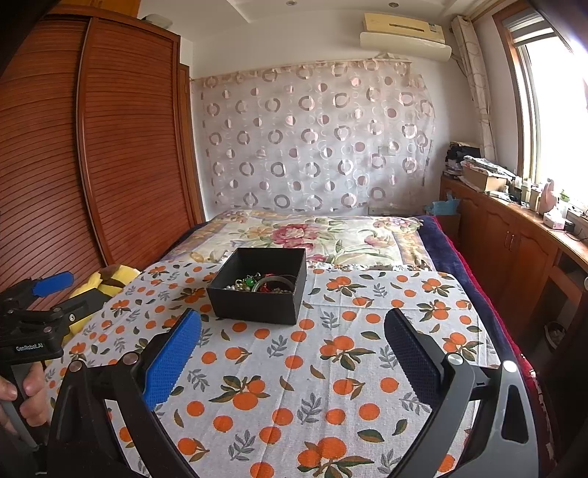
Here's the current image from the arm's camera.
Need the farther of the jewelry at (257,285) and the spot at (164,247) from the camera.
the spot at (164,247)
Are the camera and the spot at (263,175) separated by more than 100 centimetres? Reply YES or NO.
YES
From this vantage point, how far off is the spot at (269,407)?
19.2 centimetres
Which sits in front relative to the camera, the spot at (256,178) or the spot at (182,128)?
the spot at (182,128)
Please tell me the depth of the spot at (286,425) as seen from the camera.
17.2 centimetres
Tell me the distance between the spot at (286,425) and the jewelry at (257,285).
20.6 centimetres
